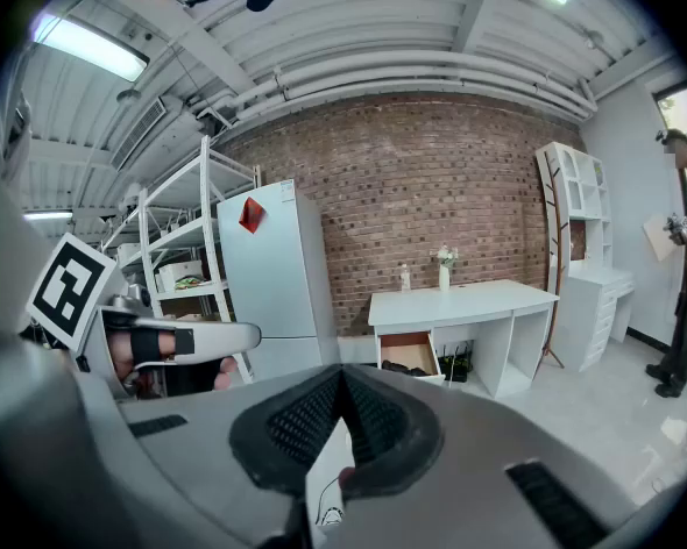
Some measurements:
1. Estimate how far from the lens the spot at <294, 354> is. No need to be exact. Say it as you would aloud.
Nine hundred thirty-three millimetres
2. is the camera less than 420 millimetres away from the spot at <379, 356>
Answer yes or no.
No
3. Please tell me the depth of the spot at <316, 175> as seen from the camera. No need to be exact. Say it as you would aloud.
One thousand three hundred thirty-one millimetres
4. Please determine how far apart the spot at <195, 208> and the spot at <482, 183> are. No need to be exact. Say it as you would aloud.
Two thousand seven hundred forty-eight millimetres
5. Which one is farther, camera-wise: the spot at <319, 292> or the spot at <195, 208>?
The spot at <195, 208>
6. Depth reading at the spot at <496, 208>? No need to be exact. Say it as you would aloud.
One thousand one hundred forty-one millimetres
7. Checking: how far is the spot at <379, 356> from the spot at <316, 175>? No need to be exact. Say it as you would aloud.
One thousand three hundred ninety-three millimetres
